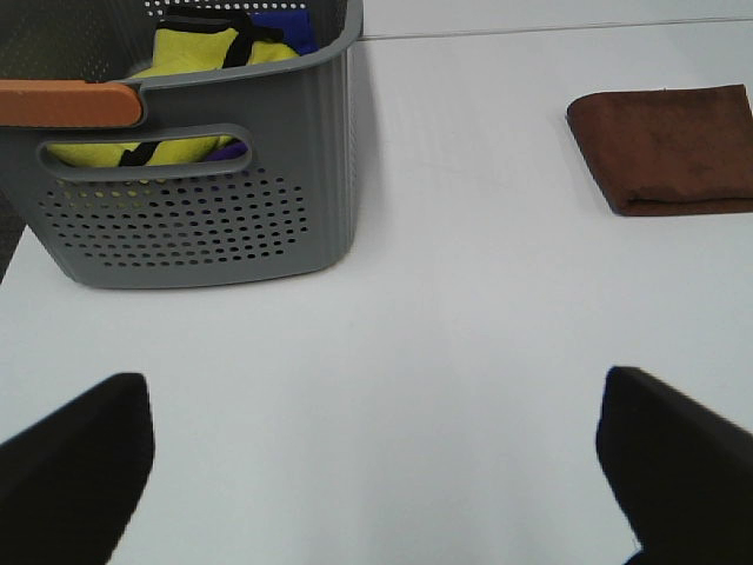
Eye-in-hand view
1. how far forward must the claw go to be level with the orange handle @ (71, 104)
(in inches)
8 in
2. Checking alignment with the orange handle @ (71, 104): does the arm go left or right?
Left
